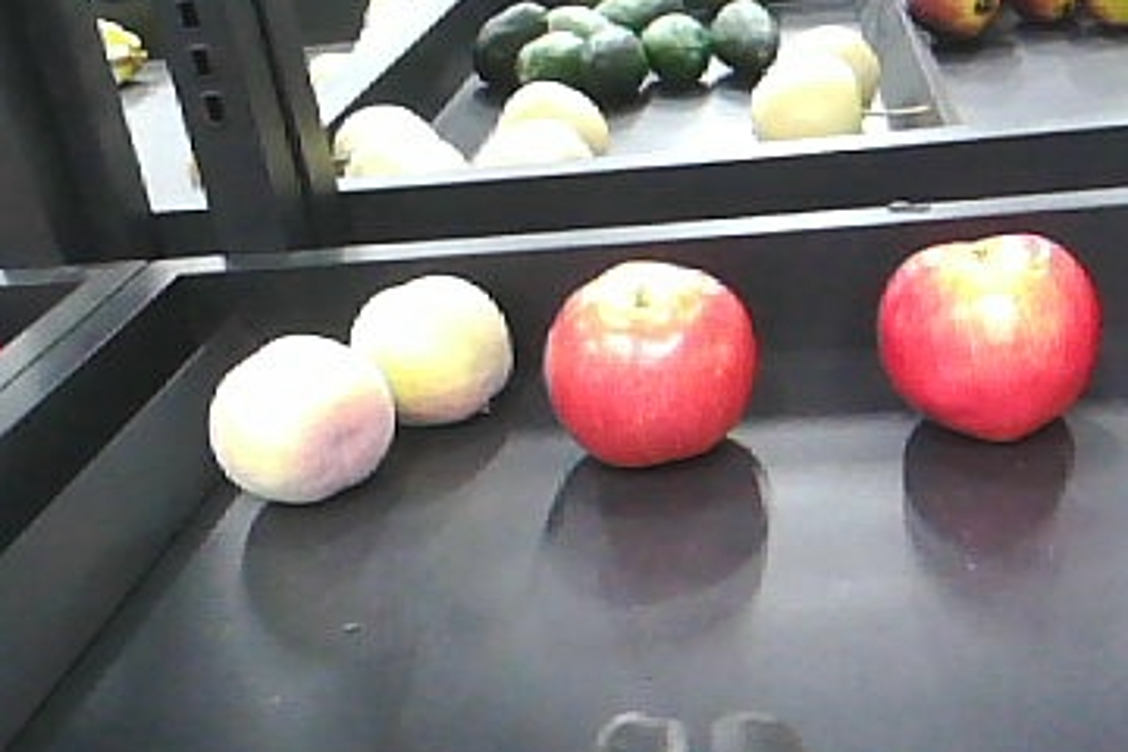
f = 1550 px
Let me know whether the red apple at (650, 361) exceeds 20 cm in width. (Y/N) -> N
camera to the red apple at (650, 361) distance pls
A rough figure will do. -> roughly 68 cm
